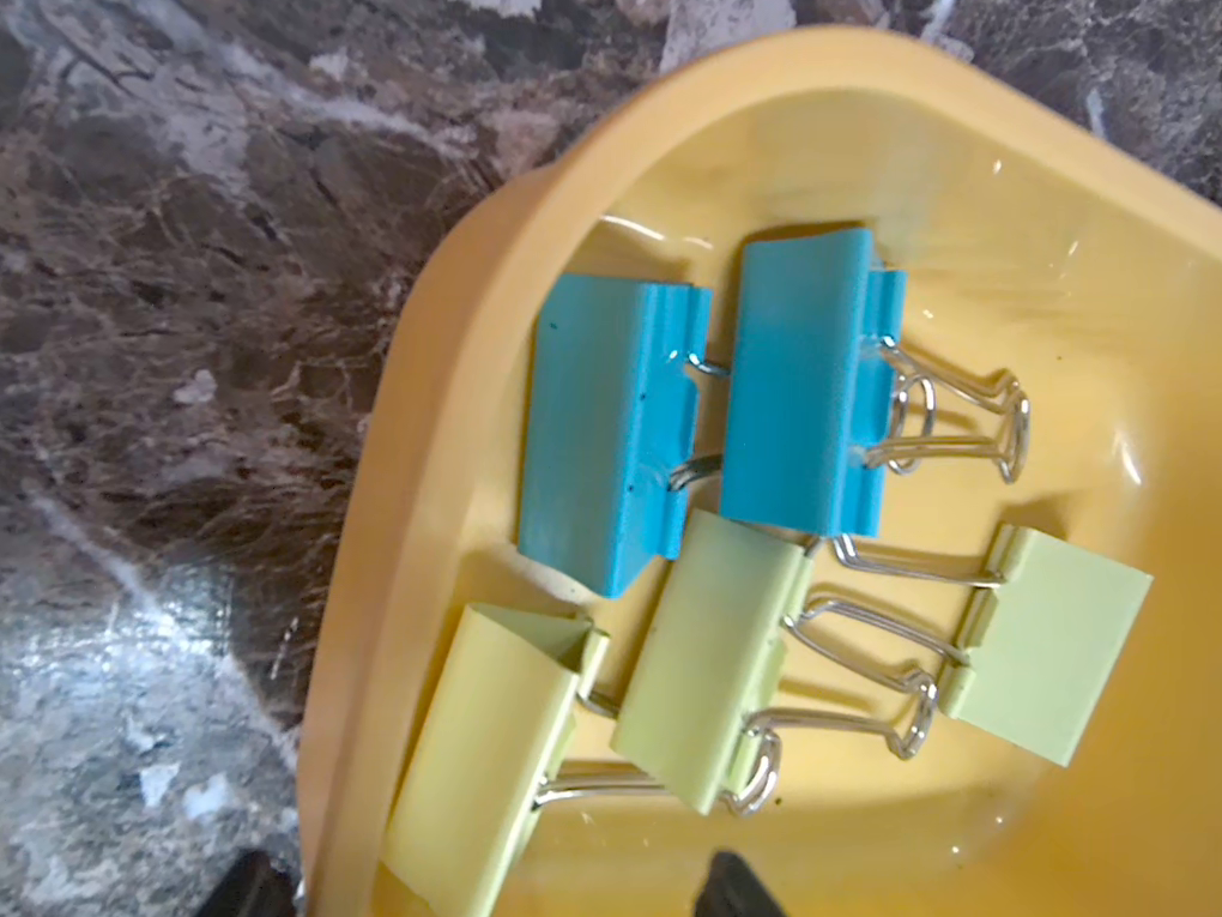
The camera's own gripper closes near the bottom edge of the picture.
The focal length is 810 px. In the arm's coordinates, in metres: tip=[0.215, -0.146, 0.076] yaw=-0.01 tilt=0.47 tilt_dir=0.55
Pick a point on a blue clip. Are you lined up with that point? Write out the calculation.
Blue clip: at (625, 332)
Where the gripper would land: (361, 645)
Offset right in the picture ~ 0.041 m
Offset up in the picture ~ 0.055 m
Picture right, in the arm's axes = (cos(yaw), sin(yaw)) = (cos(-0.01), sin(-0.01)) = (1.000, -0.010)
Picture up, in the arm's axes = (-sin(yaw), cos(yaw)) = (0.010, 1.000)
Move = offset right * picture right + offset up * picture up = 0.041 * (1.000, -0.010) + 0.055 * (0.010, 1.000) = (0.042, 0.055) m
Target = tip + move = (0.215, -0.146) + (0.042, 0.055) = (0.257, -0.091) m
Length of the move = sqrt(0.042**2 + 0.055**2) = 0.069 m
Lined up (within 0.02 m)? 0.069 >= 0.02, so no
